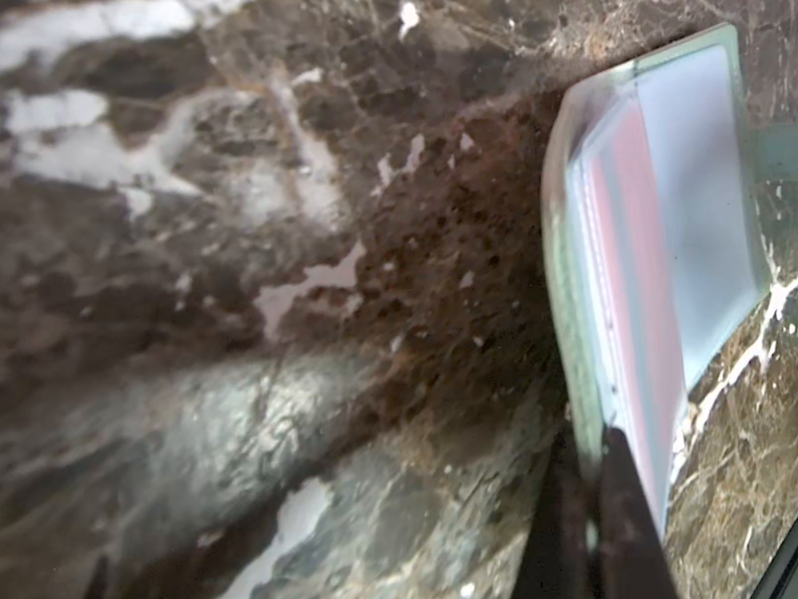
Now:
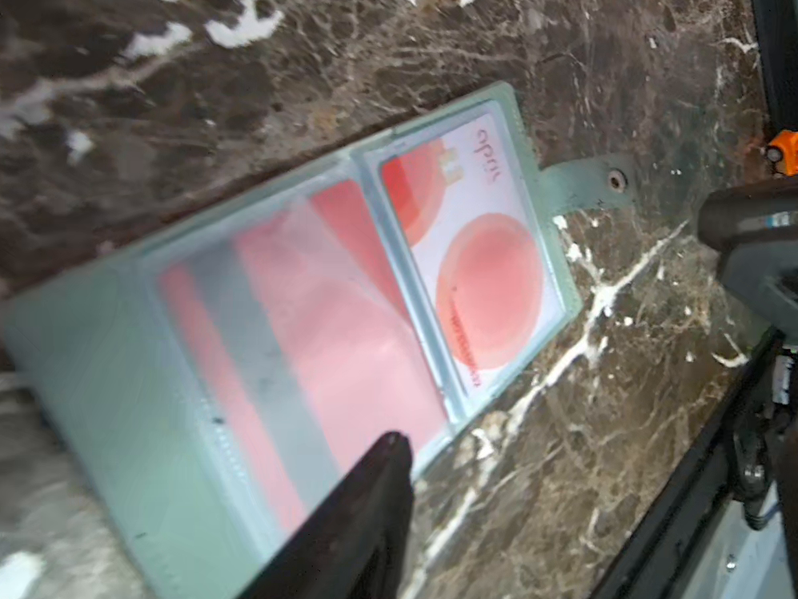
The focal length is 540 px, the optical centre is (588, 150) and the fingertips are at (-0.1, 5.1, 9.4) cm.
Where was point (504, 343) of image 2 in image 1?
[706, 326]
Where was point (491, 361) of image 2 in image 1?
[700, 346]
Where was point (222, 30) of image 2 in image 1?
out of view
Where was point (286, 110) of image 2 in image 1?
[570, 27]
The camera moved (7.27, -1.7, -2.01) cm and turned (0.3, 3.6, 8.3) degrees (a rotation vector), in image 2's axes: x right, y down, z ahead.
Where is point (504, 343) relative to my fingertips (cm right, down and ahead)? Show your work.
Same point in image 1: (706, 326)
Lens distortion: small
Corrected for the turn = (706, 326) rotated by (-0.3, -3.6, -8.3) degrees = (695, 311)
Parallax in x = 695 - 504 = 191 px
Pixels from centre = 695 - 588 = 107 px
Depth = (focal length × move right - pixels from centre × move ahead) / parallax = (540 × 7.27 - 107 × (-2.01)) / 191 = (3925.8 - (-215.07)) / 191 = 4140.87 / 191 = 21.7 cm
Right of the camera ≈ -3.4 cm
Down from the camera ≈ 7.2 cm
From the fingertips = (right, down, depth) - fingertips = (-3.4, 7.2, 21.7) - (-0.1, 5.1, 9.4) = (-3.3, 2.1, 12.3) cm
Between the fingers? no
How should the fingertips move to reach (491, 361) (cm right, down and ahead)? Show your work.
Same point in image 1: (700, 346)
Lens distortion: small
Corrected for the turn = (700, 346) rotated by (-0.3, -3.6, -8.3) degrees = (692, 331)
Parallax in x = 692 - 491 = 201 px
Pixels from centre = 692 - 588 = 104 px
Depth = (focal length × move right - pixels from centre × move ahead) / parallax = (540 × 7.27 - 104 × (-2.01)) / 201 = (3925.8 - (-209.04)) / 201 = 4134.84 / 201 = 20.6 cm
Right of the camera ≈ -3.7 cm
Down from the camera ≈ 7.5 cm
From the fingertips = (right, down, depth) - fingertips = (-3.7, 7.5, 20.6) - (-0.1, 5.1, 9.4) = (-3.6, 2.4, 11.2) cm
Between the fingers? no
